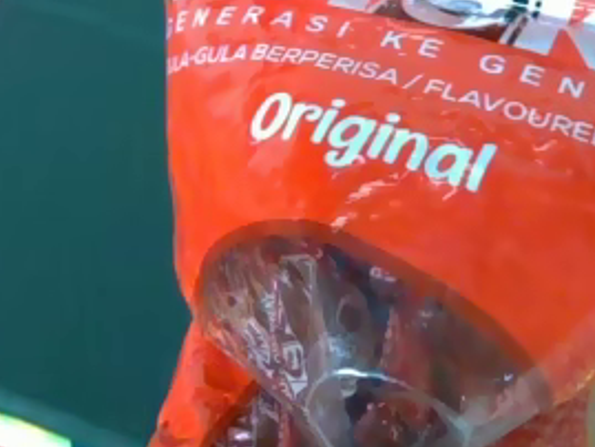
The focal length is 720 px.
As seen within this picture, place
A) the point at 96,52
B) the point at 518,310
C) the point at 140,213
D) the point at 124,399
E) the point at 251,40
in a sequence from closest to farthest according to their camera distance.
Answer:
the point at 518,310, the point at 251,40, the point at 124,399, the point at 140,213, the point at 96,52

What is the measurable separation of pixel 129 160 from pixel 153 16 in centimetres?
9.5

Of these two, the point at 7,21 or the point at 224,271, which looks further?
the point at 7,21

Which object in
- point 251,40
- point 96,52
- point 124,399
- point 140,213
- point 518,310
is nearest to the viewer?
point 518,310

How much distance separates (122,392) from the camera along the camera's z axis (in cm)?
22.7

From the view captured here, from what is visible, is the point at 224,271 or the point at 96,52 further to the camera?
the point at 96,52

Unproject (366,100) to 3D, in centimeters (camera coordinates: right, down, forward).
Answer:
(1.0, -1.7, 9.9)

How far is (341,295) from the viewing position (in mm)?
90

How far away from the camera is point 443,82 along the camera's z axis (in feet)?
0.323

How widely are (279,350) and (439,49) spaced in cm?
4.8

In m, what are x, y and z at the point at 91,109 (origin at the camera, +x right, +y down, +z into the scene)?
(-0.086, -0.048, 0.317)

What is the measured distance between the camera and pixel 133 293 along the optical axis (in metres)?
0.252

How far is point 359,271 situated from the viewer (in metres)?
0.089

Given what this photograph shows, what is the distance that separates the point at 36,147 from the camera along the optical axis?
0.990ft

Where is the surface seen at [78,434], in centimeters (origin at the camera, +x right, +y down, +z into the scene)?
(-6.5, 6.3, 22.2)

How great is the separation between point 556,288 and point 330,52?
0.154ft

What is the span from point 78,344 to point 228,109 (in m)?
0.157

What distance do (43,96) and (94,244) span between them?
91mm

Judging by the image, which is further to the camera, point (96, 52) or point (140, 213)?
point (96, 52)

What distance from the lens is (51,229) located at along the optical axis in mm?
273

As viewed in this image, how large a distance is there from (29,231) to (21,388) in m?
0.065

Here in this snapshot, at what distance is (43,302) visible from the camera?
0.826 feet

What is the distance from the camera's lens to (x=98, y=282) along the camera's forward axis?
0.842 ft
